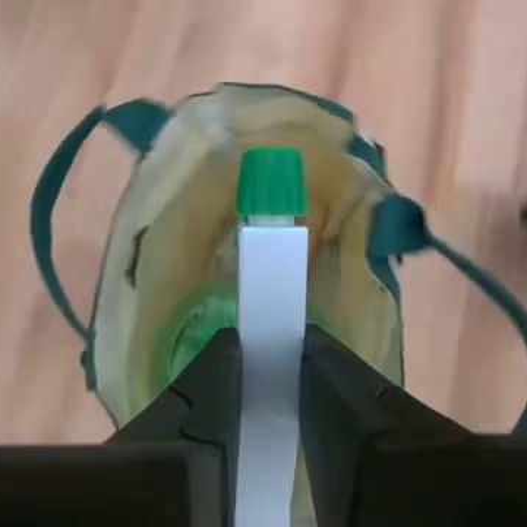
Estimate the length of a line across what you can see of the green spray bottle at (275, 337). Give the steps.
Actual size ≈ 1.3 cm
Edges: (239, 337), (303, 338)
Size in pixels = √((303 - 239)² + (338 - 337)²) = 64 px
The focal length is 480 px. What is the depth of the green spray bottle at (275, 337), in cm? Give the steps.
Depth = focal length · actual size / size in pixels = 480 · 1.3 / 64 = 9.8 cm
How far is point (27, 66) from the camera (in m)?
0.40
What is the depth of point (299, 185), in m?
0.10
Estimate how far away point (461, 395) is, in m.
0.31
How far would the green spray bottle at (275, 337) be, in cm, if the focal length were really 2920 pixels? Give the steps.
Depth = focal length · actual size / size in pixels = 2920 · 1.3 / 64 = 59.3 cm
